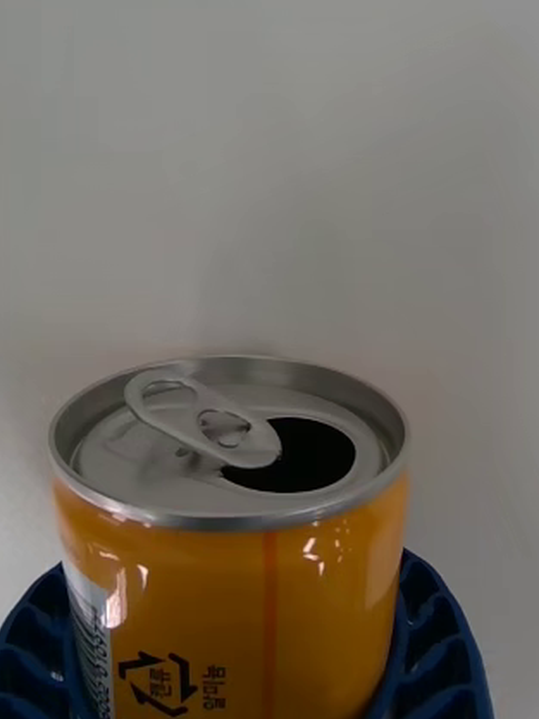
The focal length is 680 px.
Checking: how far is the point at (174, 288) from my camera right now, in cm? Estimated at 12.4cm.
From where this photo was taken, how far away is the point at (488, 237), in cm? The camera is 11.7cm from the point at (488, 237).
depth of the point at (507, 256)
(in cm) 11.8cm, roughly.
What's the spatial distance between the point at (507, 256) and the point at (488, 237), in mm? Somewhere around 5mm.
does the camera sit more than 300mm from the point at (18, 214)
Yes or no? No.
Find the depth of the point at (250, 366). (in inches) Roughly 5.0in from the viewpoint.
